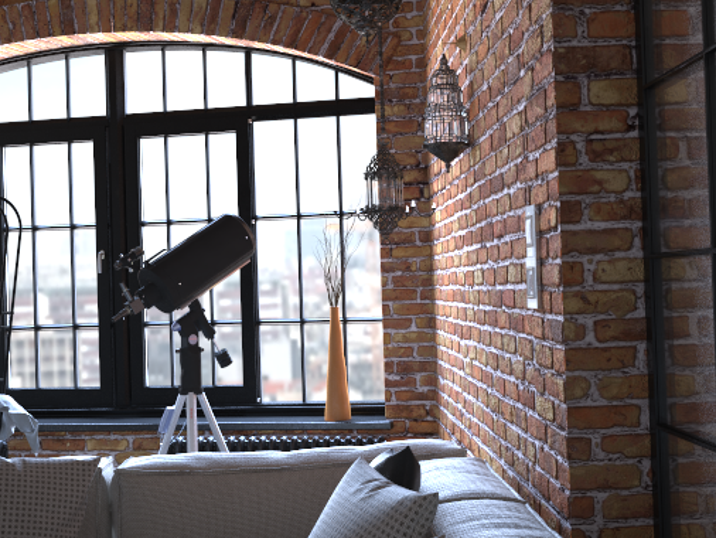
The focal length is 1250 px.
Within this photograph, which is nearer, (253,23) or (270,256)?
(253,23)

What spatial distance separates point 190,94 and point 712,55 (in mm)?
42910

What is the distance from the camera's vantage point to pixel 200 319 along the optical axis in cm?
523

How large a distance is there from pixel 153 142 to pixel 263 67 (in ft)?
15.4

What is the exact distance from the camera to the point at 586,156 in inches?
111

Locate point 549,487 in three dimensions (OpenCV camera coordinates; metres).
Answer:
(0.46, 0.53, 3.02)

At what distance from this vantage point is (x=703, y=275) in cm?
243

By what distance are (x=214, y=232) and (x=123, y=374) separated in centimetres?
150

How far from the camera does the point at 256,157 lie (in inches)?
1748

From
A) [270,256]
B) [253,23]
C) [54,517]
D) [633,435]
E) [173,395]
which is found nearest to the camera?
[633,435]

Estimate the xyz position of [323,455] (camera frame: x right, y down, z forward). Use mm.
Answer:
(-101, 544, 3684)

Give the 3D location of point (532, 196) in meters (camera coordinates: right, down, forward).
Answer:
(0.44, -0.18, 3.12)

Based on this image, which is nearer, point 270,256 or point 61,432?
point 61,432

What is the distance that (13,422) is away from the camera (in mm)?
5096

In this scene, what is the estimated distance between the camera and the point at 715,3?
230 cm

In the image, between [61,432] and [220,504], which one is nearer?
[220,504]

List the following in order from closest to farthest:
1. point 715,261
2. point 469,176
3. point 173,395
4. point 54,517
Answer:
1. point 715,261
2. point 54,517
3. point 469,176
4. point 173,395

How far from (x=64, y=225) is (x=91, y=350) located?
38198 millimetres

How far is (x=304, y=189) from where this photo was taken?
146ft

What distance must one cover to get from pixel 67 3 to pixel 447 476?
152 inches

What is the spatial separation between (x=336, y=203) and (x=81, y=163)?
8.94 metres

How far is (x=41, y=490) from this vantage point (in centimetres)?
341

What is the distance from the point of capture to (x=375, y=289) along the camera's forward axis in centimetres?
4424
